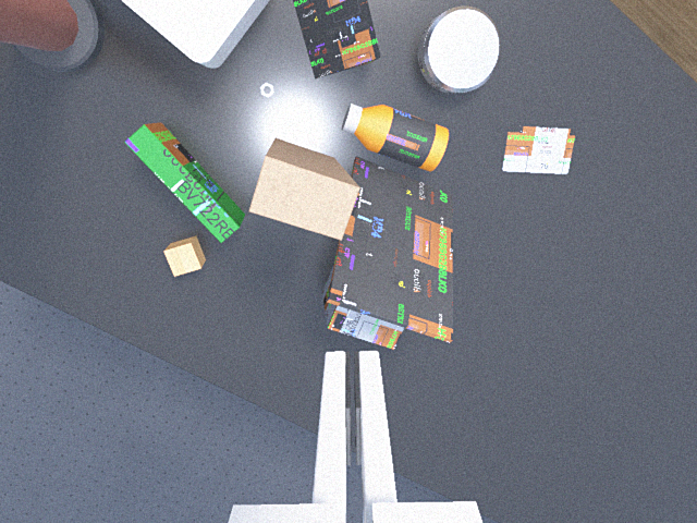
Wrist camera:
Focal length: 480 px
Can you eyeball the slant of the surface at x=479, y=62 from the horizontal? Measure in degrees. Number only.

0

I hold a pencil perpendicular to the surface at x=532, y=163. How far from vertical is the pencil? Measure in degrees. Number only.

0

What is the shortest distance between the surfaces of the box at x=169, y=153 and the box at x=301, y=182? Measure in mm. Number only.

51

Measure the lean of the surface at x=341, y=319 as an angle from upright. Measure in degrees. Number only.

90

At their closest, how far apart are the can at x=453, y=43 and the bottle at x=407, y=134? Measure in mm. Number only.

37

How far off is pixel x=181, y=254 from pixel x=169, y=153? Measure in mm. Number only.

121

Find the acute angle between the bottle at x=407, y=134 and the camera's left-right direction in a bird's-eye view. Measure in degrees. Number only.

19

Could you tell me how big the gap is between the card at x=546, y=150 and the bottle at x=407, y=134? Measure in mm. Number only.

87

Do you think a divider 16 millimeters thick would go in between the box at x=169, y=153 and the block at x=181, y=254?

Yes

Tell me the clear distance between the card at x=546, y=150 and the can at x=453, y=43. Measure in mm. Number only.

67

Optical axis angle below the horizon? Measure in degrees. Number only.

71

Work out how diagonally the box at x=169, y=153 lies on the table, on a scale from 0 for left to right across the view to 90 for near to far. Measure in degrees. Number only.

51

